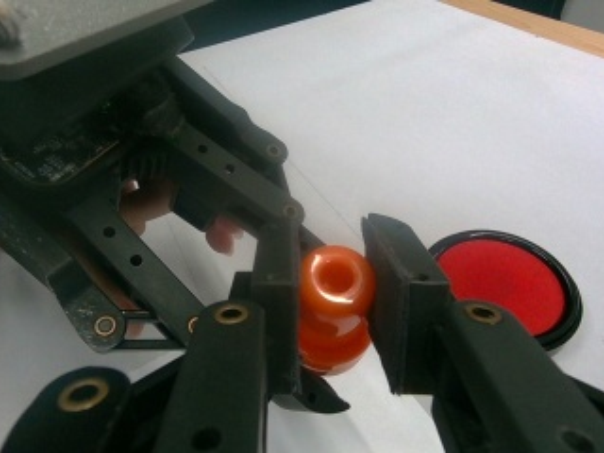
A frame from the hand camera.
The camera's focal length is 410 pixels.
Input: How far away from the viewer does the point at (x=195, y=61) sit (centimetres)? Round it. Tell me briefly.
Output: I'd say 41 cm.
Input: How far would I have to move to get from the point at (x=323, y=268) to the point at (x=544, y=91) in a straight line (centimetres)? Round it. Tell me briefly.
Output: They're about 33 cm apart.
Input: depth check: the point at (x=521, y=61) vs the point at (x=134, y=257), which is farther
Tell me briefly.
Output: The point at (x=521, y=61).
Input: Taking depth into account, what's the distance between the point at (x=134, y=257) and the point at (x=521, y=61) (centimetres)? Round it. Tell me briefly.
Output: Just about 39 cm.
